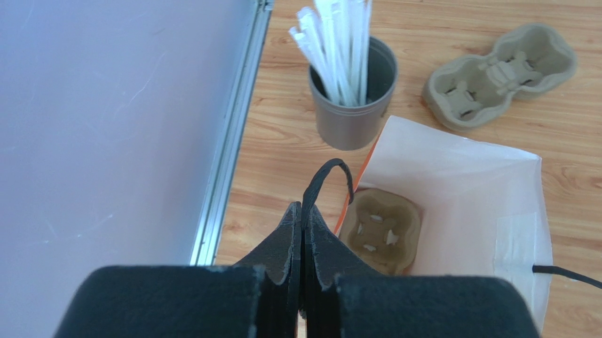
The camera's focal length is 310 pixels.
camera to the point at <302, 184> distance pls approx. 498 millimetres
Between the point at <448, 26> and the point at <64, 119>, what's closest to the camera? the point at <64, 119>
What depth does the camera see the point at <209, 161> at? approx. 541 millimetres
How far is the point at <324, 161> from where the picture was taken? approx. 503 millimetres
Range to the point at <123, 20>? approx. 313 millimetres
Can you tell how far the point at <98, 23> is from the camera? approx. 285 millimetres
